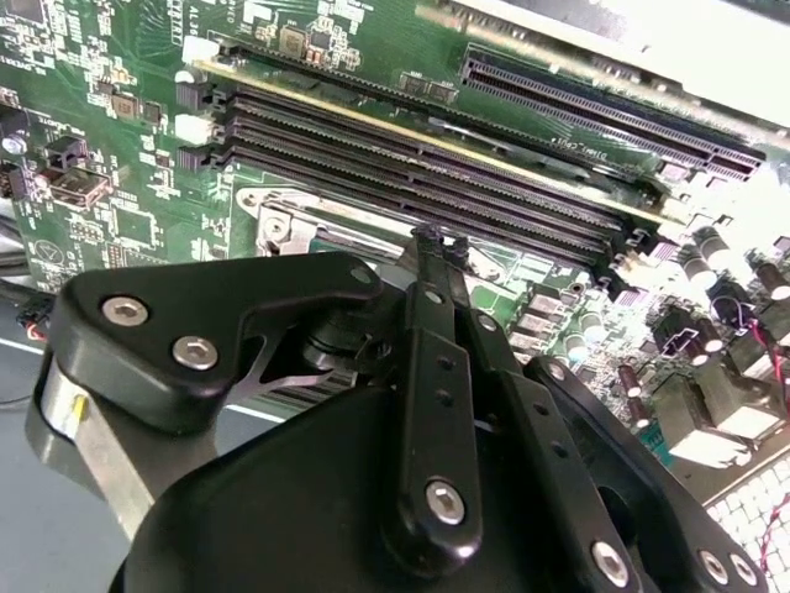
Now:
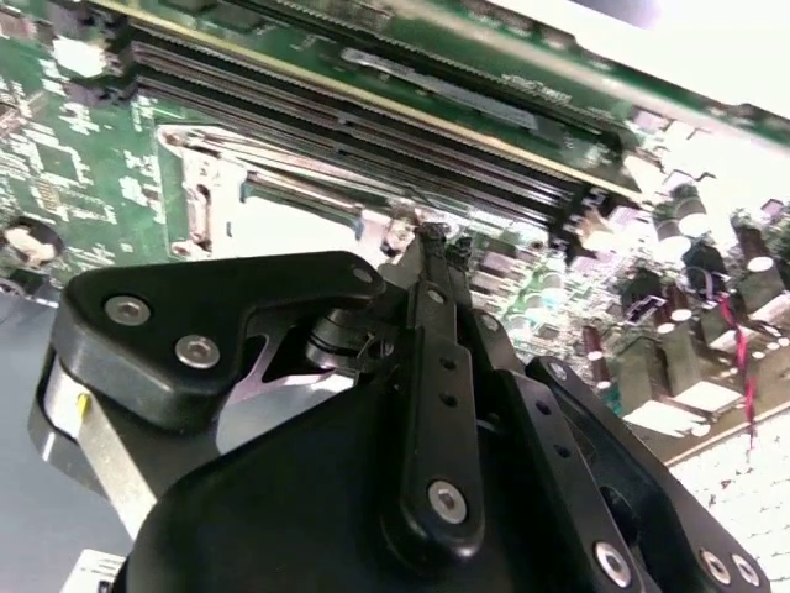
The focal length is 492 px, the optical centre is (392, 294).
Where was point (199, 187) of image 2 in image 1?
[268, 244]
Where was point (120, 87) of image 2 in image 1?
[220, 153]
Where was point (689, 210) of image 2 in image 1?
[713, 248]
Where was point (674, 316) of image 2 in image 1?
[708, 348]
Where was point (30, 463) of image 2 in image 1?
[78, 527]
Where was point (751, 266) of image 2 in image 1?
[774, 295]
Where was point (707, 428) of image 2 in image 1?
[749, 456]
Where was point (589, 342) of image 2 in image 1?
[626, 381]
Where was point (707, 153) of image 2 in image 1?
[724, 198]
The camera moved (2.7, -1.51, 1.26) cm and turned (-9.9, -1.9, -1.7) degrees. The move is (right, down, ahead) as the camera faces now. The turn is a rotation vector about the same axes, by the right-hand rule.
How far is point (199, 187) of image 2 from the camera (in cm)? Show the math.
Same point in image 1: (268, 244)
Lens distortion: small
Corrected for the turn = (268, 244) rotated by (9.9, 1.9, 1.7) degrees = (284, 153)
Disparity in x = 284 − 199 = 85 px
Pixels from centre = 284 − 392 = -108 px
Depth = (focal length × move right − pixels from centre × move ahead) ÷ disparity = (492 × 2.7 − (-108) × 1.26) ÷ 85 = (1328.4 − (-136.08)) ÷ 85 = 1464.48 ÷ 85 = 17.2 cm
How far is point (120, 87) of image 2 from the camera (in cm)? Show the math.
Same point in image 1: (220, 153)
Lens distortion: small
Corrected for the turn = (220, 153) rotated by (9.9, 1.9, 1.7) degrees = (233, 52)
Disparity in x = 233 − 120 = 113 px
Pixels from centre = 233 − 392 = -159 px
Depth = (focal length × move right − pixels from centre × move ahead) ÷ disparity = (492 × 2.7 − (-159) × 1.26) ÷ 113 = (1328.4 − (-200.34)) ÷ 113 = 1528.74 ÷ 113 = 13.5 cm
